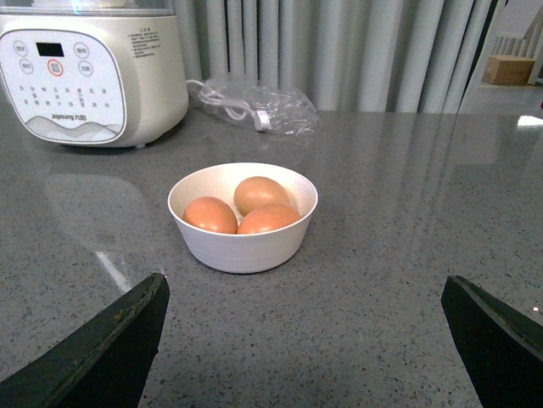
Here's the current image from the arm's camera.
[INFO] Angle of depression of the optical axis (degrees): 30
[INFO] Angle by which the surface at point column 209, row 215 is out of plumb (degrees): 76
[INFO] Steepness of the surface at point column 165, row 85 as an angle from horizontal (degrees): 90
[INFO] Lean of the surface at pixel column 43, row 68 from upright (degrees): 1
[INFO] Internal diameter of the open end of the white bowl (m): 0.11
